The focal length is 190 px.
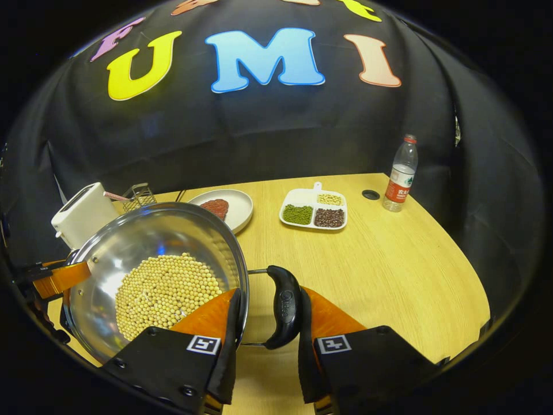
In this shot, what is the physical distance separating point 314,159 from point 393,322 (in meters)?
0.57

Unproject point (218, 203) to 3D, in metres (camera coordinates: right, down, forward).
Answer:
(-0.153, -0.012, 0.474)

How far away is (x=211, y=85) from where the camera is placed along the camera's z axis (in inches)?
16.39

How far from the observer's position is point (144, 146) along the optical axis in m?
0.50

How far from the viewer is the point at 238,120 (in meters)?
0.50

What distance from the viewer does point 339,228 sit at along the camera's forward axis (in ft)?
1.23

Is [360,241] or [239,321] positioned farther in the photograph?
[360,241]

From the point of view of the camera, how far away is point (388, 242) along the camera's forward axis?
0.34m

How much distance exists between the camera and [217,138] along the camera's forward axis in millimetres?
531

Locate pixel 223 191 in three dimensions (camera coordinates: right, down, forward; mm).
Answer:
(-152, -54, 519)

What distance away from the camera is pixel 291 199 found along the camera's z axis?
0.48 metres

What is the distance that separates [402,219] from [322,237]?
23.3 centimetres

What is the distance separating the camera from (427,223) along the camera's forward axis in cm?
36.8

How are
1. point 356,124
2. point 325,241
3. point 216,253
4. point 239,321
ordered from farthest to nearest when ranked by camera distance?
point 356,124
point 325,241
point 216,253
point 239,321

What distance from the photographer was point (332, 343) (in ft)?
0.19

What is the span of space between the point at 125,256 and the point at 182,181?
46.3 cm

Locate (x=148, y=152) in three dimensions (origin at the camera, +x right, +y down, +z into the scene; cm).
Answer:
(-44.9, -22.6, 51.5)

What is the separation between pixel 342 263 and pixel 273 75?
22.96 inches

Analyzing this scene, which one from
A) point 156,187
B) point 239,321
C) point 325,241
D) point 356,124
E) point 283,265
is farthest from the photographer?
point 156,187

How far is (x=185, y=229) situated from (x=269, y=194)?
34.9 centimetres

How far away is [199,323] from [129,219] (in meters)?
0.22

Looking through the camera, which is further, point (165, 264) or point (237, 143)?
point (237, 143)

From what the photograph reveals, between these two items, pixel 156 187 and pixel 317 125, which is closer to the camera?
pixel 317 125
